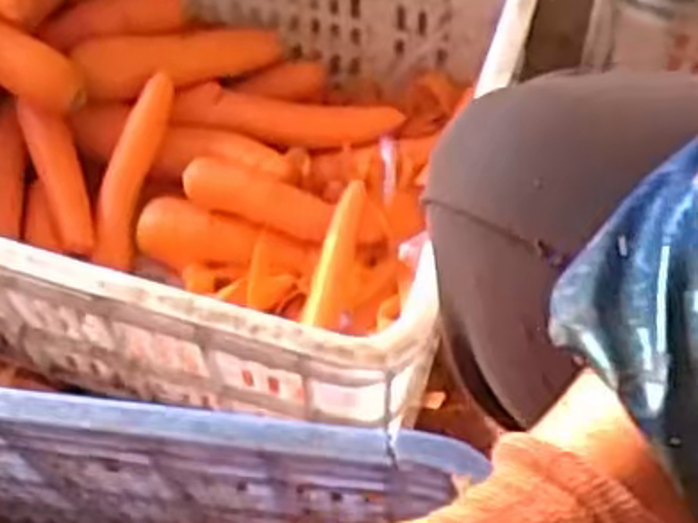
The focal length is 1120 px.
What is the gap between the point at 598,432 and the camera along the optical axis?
307 mm

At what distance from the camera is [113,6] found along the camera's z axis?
0.906 meters

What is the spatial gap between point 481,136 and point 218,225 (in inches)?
18.15

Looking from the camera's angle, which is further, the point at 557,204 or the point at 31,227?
the point at 31,227

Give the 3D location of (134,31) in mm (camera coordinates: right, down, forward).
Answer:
(-175, -187, 915)

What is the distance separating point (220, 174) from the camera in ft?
2.817

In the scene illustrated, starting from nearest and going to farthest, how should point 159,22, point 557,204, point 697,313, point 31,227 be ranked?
point 697,313 < point 557,204 < point 31,227 < point 159,22

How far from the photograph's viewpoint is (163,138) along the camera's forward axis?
0.859m

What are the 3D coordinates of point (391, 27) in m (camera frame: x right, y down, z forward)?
(0.033, -0.185, 0.901)

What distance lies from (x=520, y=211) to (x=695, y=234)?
78mm

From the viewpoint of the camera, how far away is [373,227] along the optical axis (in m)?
0.883

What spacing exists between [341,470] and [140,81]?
0.464 metres

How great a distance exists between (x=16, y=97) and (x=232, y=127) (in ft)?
0.562

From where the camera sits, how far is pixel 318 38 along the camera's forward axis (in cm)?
95.8

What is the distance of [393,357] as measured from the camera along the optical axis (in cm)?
58.4

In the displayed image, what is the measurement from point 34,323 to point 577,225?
1.448ft

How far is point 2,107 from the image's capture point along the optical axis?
2.888 feet

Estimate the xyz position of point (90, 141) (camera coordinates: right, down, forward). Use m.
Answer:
(-0.212, -0.098, 0.912)

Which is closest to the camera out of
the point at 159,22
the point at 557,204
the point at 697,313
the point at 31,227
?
the point at 697,313

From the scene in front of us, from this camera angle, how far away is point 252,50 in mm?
941

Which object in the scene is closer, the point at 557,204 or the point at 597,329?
the point at 597,329

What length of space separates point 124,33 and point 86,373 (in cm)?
29.4
